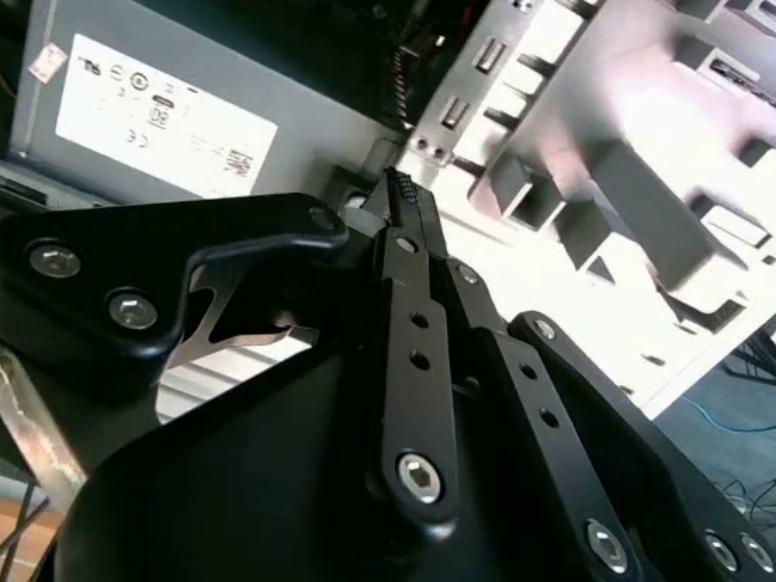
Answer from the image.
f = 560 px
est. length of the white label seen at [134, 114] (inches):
3
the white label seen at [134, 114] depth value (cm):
21
